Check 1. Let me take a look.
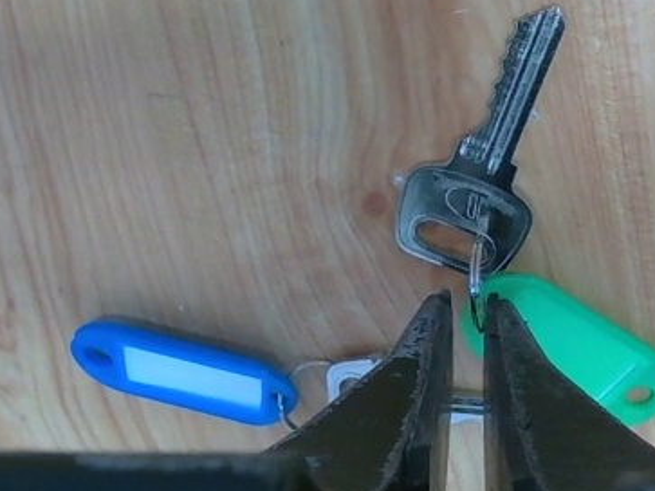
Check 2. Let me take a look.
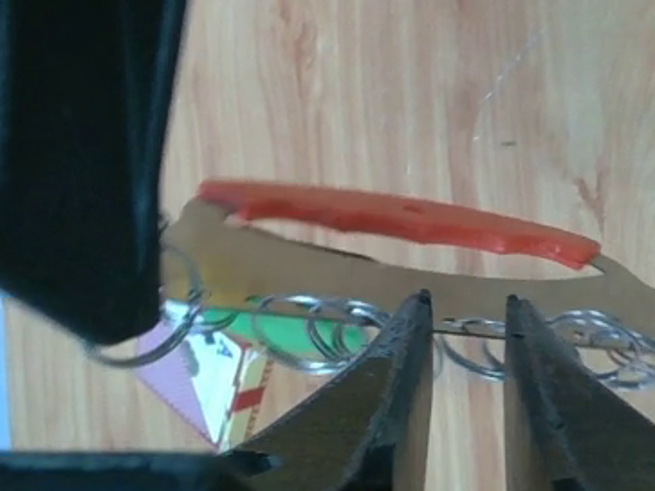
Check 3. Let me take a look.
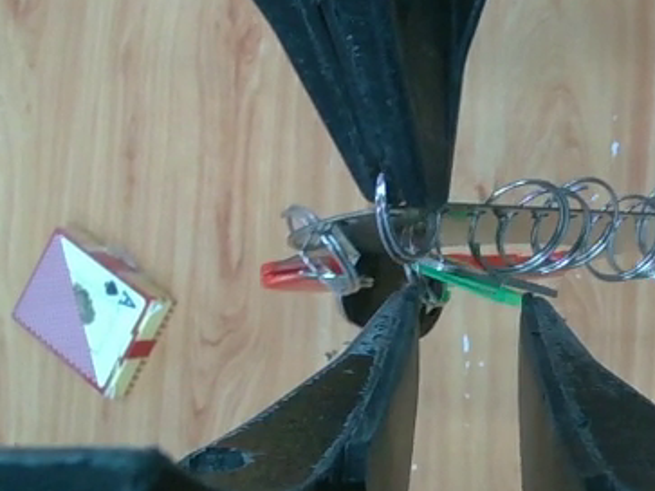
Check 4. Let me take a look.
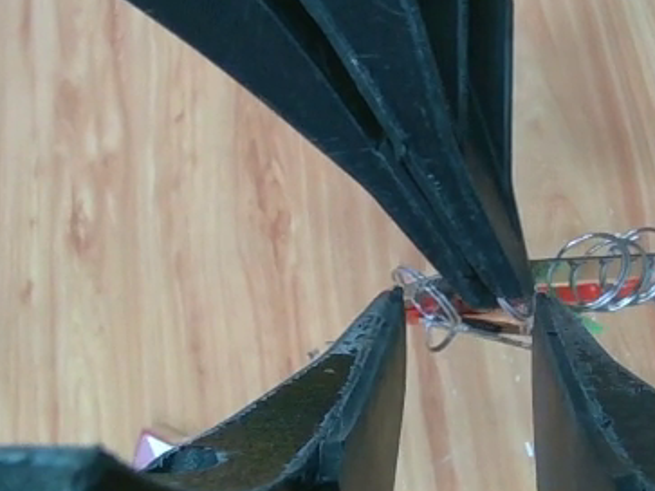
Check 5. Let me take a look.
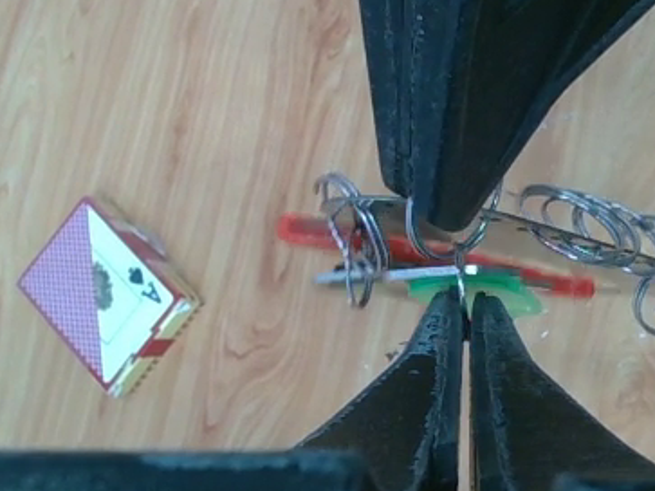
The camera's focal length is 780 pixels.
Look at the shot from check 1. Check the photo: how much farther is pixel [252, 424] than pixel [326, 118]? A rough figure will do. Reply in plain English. The depth gap between pixel [326, 118] and the farther pixel [252, 424] is 4 cm.
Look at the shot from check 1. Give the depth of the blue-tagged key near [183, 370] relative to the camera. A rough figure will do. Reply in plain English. The z-distance from the camera to the blue-tagged key near [183, 370] is 17 cm.
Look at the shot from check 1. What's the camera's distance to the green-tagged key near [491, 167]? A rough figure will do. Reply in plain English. The green-tagged key near [491, 167] is at a depth of 14 cm.
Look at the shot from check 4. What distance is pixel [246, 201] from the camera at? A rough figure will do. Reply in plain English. Pixel [246, 201] appears at a camera distance of 57 cm.
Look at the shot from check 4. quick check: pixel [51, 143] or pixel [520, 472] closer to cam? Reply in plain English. Out of pixel [51, 143] and pixel [520, 472], closest to the camera is pixel [520, 472].
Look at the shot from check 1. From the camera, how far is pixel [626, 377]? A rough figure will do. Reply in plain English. Measured from the camera, pixel [626, 377] is 15 cm away.
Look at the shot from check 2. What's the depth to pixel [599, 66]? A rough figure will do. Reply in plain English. In camera coordinates, pixel [599, 66] has a depth of 30 cm.
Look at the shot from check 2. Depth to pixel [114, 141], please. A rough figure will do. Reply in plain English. The estimated depth of pixel [114, 141] from the camera is 12 cm.
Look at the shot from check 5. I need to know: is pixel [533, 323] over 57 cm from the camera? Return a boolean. false
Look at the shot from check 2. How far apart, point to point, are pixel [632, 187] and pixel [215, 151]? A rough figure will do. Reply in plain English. Going straight from pixel [632, 187] to pixel [215, 151] covers 26 cm.
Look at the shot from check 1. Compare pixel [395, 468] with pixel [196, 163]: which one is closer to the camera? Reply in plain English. Pixel [395, 468] and pixel [196, 163] differ in depth, and the closer of them is pixel [395, 468].
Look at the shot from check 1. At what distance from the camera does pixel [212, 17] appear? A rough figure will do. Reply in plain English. Pixel [212, 17] has a depth from the camera of 14 cm.
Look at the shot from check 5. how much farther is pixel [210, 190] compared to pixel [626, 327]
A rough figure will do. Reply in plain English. How much farther pixel [210, 190] is than pixel [626, 327] from the camera: 11 cm.
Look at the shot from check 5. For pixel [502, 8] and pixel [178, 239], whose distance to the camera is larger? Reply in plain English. Of pixel [502, 8] and pixel [178, 239], the one farther from the camera is pixel [178, 239].
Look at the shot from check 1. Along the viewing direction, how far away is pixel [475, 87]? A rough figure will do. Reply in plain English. The distance between the lens and pixel [475, 87] is 13 cm.
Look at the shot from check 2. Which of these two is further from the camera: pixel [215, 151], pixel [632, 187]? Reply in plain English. Given pixel [215, 151] and pixel [632, 187], the farther one from the lens is pixel [215, 151].
